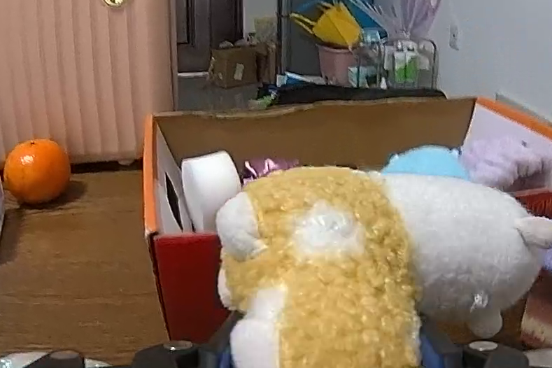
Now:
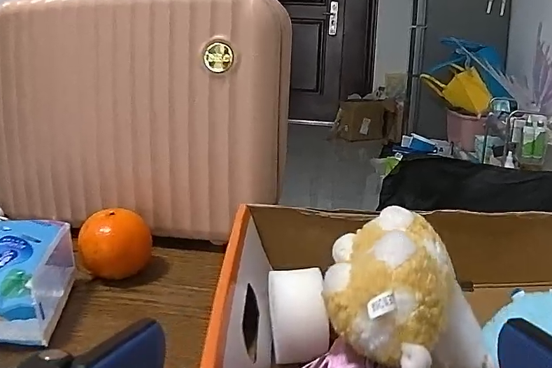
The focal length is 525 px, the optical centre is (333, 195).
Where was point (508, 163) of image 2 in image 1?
[383, 87]
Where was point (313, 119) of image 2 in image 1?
[187, 71]
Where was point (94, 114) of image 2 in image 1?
[6, 58]
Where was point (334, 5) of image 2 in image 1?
out of view
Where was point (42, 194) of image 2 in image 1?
out of view
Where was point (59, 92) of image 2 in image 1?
out of view
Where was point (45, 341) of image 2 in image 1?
out of view
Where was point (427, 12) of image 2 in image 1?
out of view
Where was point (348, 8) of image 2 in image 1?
out of view
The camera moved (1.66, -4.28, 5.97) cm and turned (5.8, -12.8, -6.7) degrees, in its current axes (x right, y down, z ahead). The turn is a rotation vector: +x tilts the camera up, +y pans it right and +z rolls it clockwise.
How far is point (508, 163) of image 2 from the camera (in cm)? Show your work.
Match in image 1: (383, 87)
Lens distortion: too large to triangulate
Estimated depth ≈ 197.8 cm
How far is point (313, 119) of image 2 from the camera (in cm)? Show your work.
Match in image 1: (187, 71)
Lens distortion: too large to triangulate
Estimated depth ≈ 487.6 cm
